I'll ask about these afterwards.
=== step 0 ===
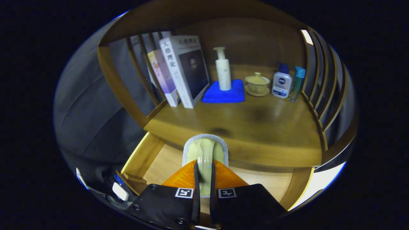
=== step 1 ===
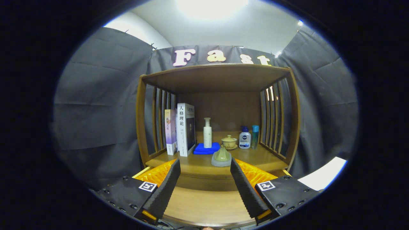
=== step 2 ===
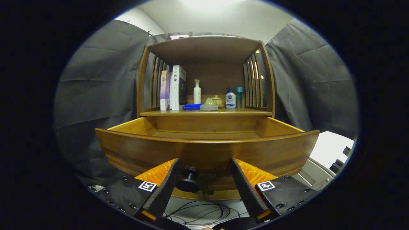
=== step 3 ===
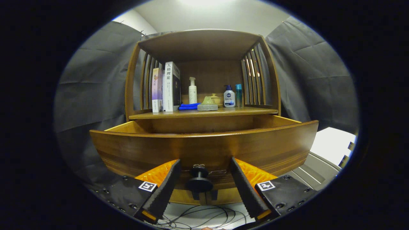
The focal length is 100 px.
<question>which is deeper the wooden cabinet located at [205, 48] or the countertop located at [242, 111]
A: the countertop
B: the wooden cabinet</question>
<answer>B</answer>
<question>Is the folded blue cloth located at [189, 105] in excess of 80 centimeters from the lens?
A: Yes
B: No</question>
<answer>B</answer>
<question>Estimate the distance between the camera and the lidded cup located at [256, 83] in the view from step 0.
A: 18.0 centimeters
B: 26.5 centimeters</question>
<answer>B</answer>
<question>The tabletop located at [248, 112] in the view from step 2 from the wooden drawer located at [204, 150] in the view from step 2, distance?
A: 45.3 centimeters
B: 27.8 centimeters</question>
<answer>B</answer>
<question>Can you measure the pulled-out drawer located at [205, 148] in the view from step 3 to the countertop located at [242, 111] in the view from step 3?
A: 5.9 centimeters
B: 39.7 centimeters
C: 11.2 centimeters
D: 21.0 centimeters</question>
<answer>D</answer>
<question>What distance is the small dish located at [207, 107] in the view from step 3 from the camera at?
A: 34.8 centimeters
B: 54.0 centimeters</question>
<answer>A</answer>
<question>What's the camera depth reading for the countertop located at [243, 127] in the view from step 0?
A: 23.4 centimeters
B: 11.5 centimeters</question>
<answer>A</answer>
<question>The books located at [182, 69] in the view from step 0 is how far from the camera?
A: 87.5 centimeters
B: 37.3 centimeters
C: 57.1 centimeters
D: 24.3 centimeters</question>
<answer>D</answer>
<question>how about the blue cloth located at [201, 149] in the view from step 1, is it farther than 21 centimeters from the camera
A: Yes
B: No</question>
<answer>A</answer>
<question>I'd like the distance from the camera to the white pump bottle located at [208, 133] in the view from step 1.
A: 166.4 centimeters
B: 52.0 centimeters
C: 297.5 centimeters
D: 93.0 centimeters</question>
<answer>B</answer>
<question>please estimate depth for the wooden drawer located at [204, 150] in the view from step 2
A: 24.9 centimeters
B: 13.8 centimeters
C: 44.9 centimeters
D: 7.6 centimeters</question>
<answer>B</answer>
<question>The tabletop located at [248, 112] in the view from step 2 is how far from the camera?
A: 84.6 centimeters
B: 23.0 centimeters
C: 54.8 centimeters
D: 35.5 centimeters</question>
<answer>D</answer>
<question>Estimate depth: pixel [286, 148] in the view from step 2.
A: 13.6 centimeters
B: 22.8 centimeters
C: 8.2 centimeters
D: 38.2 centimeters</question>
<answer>A</answer>
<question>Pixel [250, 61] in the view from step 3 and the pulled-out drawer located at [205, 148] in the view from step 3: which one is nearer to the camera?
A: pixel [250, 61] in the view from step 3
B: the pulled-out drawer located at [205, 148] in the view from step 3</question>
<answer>B</answer>
